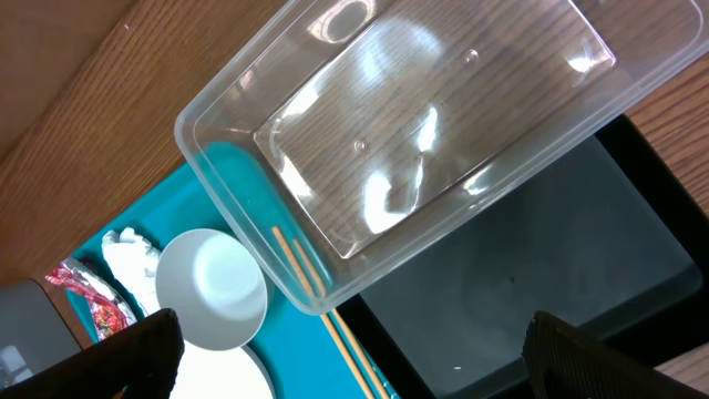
Operator: What sign is the crinkled red snack wrapper's horizontal offset from centre if leftward counts as positive, positive or negative?
Robot: positive
Operator: Which direction, left or right, would a camera pan that heads toward the white bowl at (211,282)?
Robot: left
